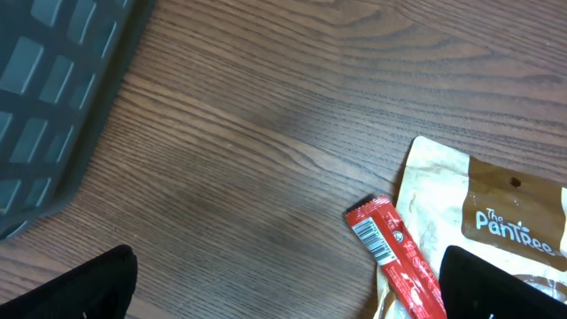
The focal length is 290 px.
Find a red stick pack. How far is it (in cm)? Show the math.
Position in the image: (375, 221)
Endpoints: (384, 273), (419, 251)
Size in pixels = sqrt((419 - 384)**2 + (273 - 251)**2) = 41 px
True size ~ 2.9 cm
Distance = focal length * true size / size in pixels = 290 * 2.9 / 41 = 20.5 cm
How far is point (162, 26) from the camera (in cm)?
23.3
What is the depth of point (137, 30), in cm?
22.4
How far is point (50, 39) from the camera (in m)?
0.140
